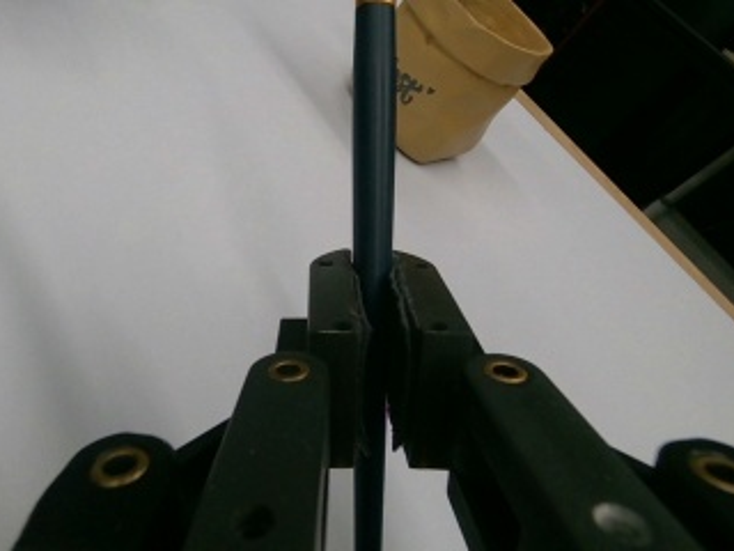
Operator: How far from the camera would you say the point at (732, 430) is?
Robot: Around 0.282 metres.
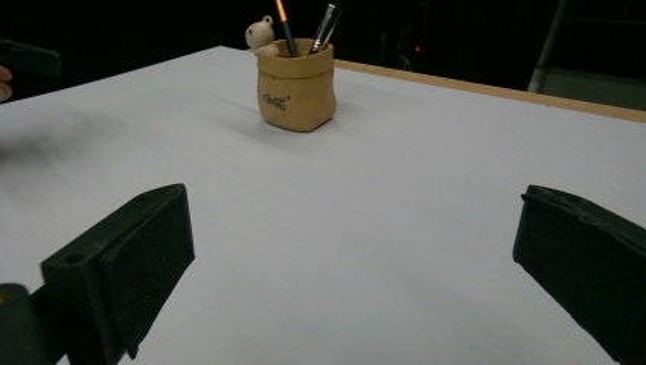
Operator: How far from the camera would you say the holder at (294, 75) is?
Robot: Around 0.308 metres.
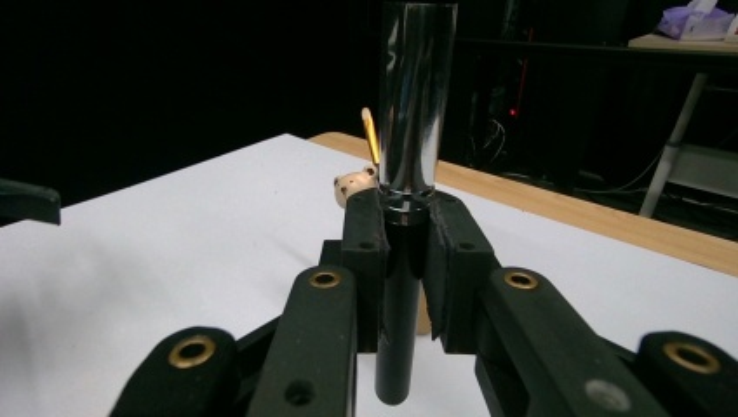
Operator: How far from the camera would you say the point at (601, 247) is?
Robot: Around 0.319 metres.
